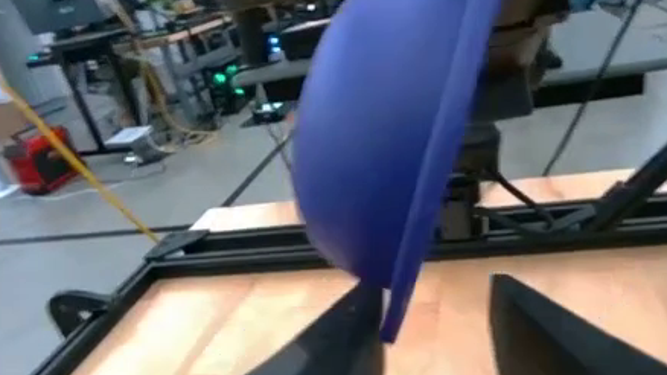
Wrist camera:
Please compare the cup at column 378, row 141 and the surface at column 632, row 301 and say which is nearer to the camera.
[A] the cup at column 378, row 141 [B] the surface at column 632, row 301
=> [A]
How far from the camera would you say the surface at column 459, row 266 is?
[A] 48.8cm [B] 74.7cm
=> [A]
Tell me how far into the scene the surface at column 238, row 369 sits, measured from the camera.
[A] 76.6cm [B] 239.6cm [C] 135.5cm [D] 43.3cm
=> [D]
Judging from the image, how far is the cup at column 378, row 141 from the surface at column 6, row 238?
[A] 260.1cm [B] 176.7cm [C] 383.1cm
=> [C]
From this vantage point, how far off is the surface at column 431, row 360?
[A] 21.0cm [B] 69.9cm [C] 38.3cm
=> [C]
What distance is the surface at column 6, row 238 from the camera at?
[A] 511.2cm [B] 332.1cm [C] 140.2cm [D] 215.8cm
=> [B]
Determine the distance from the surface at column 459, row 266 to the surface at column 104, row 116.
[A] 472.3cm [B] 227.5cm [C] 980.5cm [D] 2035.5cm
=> [A]
